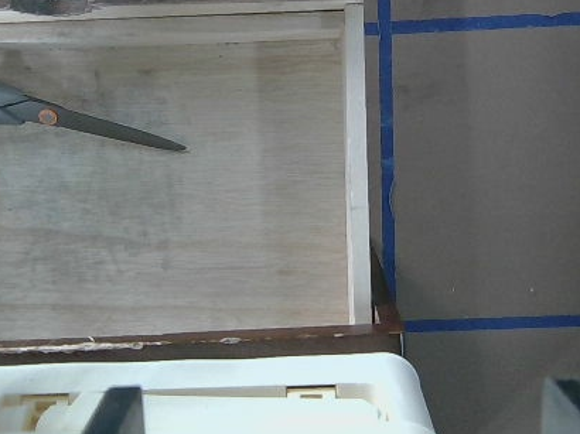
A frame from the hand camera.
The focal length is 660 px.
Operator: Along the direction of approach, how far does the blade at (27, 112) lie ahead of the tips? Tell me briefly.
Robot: 22.4 cm.
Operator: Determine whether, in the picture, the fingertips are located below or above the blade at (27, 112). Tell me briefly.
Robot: In the picture, the fingertips are below the blade at (27, 112).
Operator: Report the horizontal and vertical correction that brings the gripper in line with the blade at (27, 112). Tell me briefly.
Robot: Just 16.5 cm left and 6.1 cm up.
